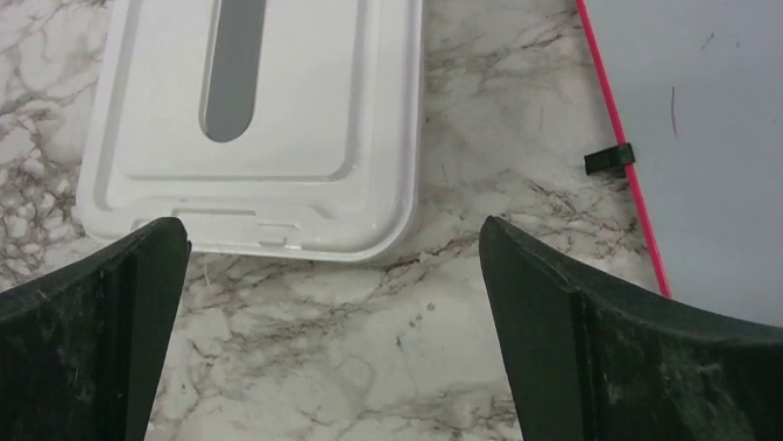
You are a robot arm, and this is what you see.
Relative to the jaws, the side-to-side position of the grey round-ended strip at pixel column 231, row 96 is 6.1 centimeters to the left.
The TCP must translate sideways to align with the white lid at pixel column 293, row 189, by 2.3 centimeters to the left.
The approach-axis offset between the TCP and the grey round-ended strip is 13.4 centimeters.
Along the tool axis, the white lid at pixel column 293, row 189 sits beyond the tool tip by 7.7 centimeters.
